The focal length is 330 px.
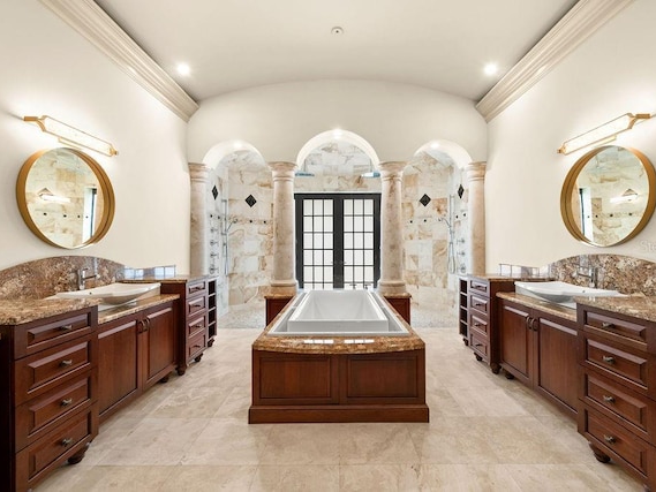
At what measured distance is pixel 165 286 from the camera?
3199 millimetres

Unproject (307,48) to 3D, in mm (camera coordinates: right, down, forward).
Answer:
(-216, -2100, 3564)

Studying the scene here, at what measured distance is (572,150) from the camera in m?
2.73

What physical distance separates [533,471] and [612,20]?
10.1 feet

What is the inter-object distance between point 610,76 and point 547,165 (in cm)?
87

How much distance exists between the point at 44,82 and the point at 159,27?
1.16 meters

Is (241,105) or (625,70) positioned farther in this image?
(241,105)

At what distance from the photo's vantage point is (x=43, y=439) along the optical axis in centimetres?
164

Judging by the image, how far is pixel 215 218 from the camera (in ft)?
19.5

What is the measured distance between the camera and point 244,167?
6.48 meters

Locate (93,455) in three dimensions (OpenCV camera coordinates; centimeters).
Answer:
(-134, 121, 197)

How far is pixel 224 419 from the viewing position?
2.33m

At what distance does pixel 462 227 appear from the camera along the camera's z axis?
18.3ft

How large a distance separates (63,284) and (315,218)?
471cm

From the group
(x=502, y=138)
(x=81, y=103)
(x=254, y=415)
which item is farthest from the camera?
(x=502, y=138)

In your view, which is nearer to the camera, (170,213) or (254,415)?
(254,415)

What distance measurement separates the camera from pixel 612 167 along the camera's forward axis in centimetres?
239

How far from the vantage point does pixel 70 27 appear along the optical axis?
2.61 m

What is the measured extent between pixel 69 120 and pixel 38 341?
1.84 metres

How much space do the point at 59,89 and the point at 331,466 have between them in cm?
316

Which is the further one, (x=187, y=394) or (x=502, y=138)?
(x=502, y=138)

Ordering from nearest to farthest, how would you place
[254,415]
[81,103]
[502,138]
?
1. [254,415]
2. [81,103]
3. [502,138]

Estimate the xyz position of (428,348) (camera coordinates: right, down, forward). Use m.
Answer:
(1.18, 1.20, 3.87)
